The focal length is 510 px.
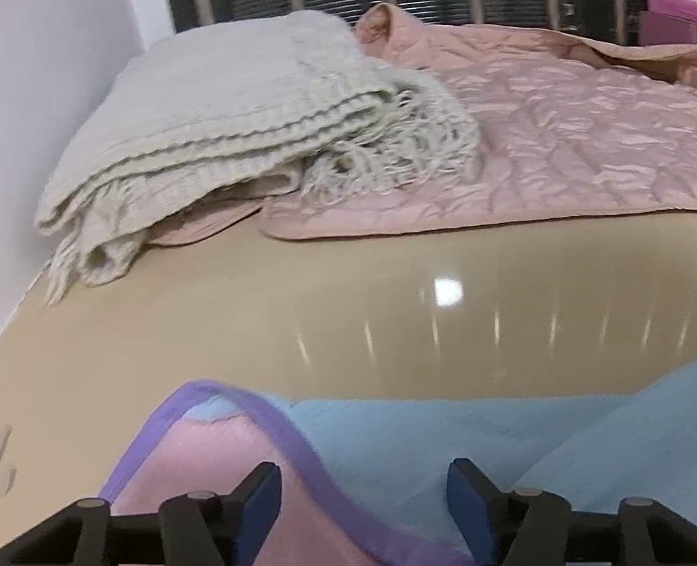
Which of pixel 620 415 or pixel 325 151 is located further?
pixel 325 151

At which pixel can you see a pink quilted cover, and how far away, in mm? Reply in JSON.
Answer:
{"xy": [603, 146], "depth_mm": 369}

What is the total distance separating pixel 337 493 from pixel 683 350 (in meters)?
0.162

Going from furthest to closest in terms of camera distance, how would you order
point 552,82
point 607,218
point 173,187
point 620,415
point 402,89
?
point 552,82 → point 402,89 → point 173,187 → point 607,218 → point 620,415

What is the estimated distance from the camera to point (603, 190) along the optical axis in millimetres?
307

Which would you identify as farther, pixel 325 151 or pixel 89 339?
pixel 325 151

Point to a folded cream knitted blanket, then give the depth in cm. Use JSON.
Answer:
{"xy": [245, 112], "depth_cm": 34.2}

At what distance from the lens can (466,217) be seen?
0.989 ft

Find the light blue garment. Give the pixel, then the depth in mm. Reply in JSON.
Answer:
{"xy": [670, 430], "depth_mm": 149}

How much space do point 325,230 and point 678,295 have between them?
209 mm

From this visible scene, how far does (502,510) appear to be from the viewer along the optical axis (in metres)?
0.094

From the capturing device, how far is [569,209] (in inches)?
11.59

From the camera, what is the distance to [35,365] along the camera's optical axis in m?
0.269

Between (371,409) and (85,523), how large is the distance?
13.1 cm

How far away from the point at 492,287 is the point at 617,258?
0.255ft

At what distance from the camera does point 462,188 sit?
323 millimetres

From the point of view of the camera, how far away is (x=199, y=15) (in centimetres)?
65.6

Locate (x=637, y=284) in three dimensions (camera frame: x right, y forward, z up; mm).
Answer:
(149, 232, 3)

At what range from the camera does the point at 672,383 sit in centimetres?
16.4

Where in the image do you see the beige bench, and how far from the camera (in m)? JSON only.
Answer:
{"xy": [366, 322], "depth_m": 0.245}

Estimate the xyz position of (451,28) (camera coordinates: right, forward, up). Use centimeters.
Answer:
(15.0, 69.0, 38.9)
